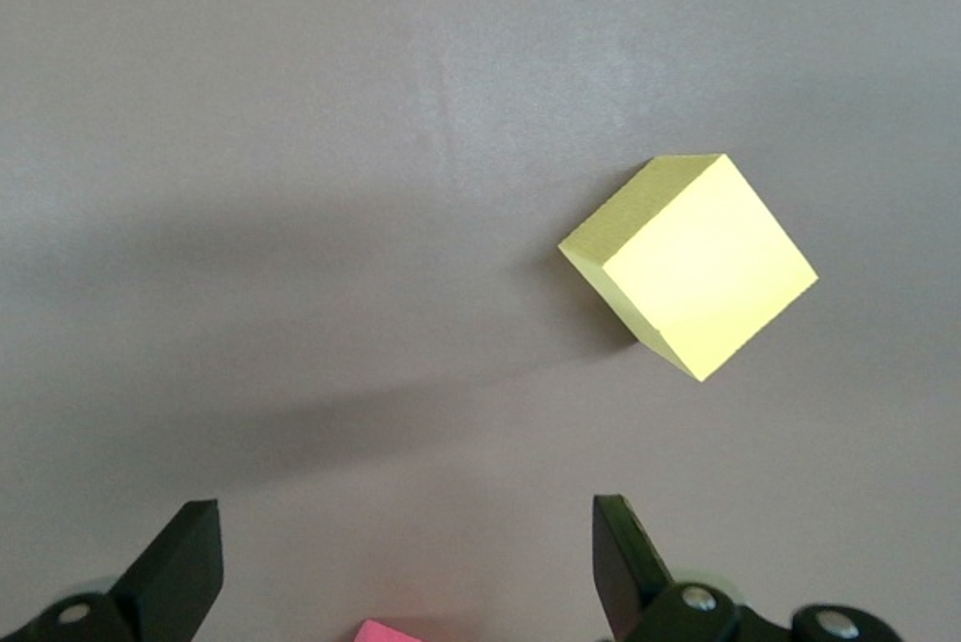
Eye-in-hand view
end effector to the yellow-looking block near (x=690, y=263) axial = 72 millimeters.
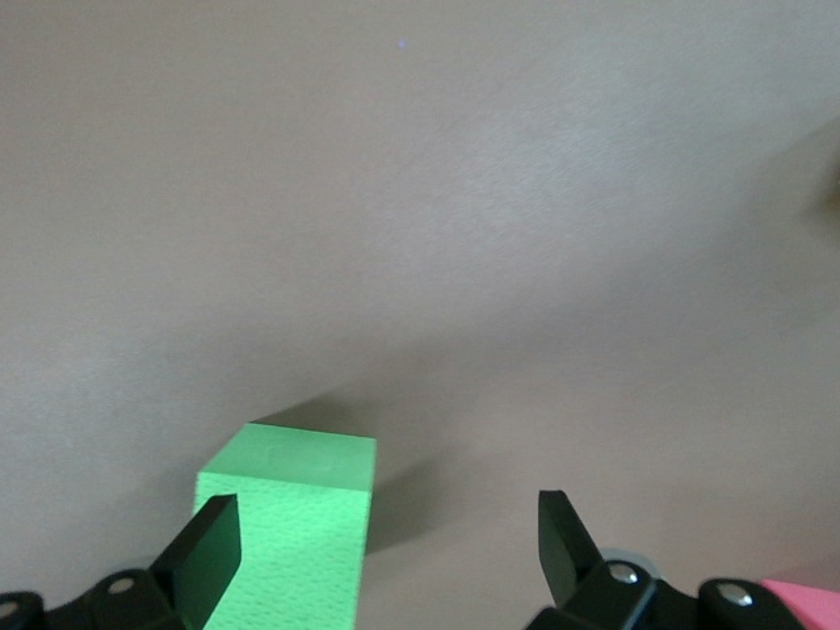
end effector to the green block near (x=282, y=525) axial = 12 millimeters.
